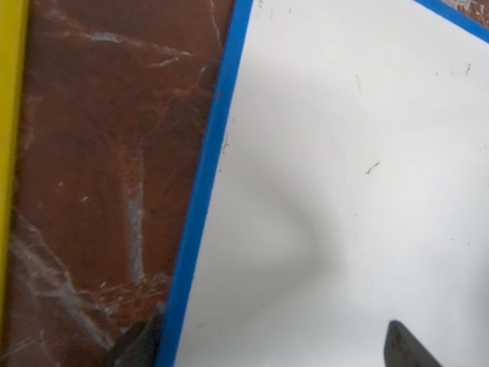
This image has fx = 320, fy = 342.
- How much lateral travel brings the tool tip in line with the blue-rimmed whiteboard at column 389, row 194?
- 2in right
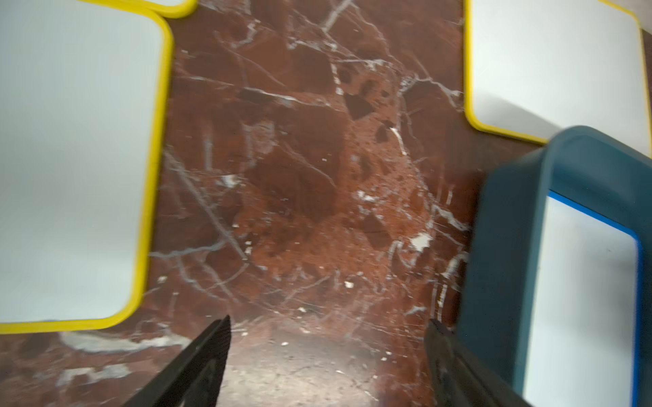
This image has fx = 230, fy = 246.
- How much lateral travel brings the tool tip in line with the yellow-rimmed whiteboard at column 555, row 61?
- 11in right
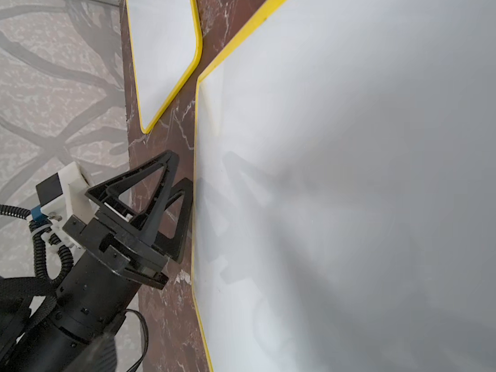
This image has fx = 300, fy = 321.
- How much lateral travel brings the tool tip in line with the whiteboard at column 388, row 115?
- 3in right
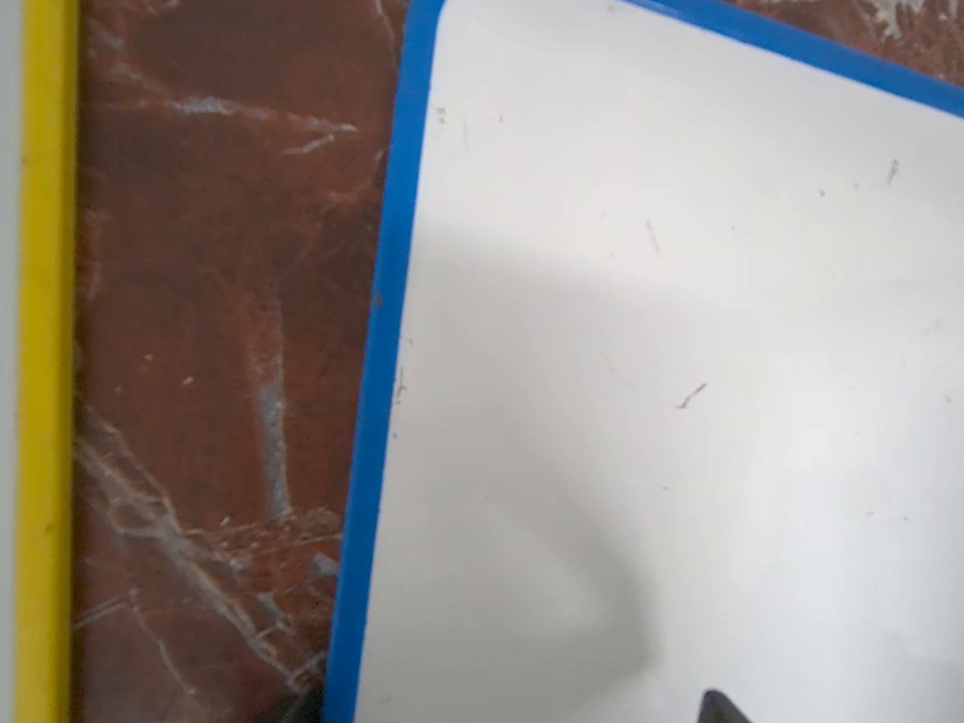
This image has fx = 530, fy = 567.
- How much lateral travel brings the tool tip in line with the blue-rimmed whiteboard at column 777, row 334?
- 2in right
